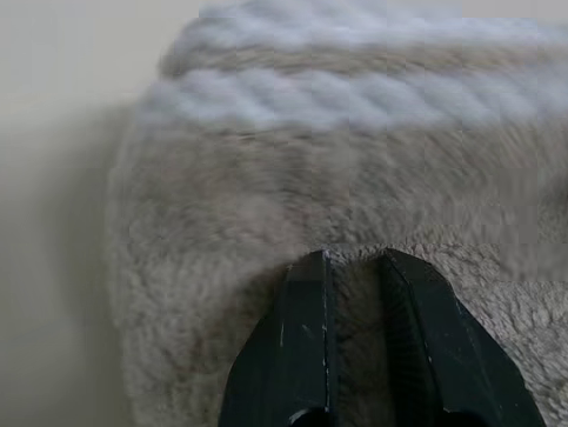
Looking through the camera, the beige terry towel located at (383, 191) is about 9.4 centimetres away.
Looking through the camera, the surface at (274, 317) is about 7.0 centimetres away.
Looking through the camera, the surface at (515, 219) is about 9.7 centimetres away.
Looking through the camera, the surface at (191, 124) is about 9.0 centimetres away.
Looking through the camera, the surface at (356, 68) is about 9.5 centimetres away.
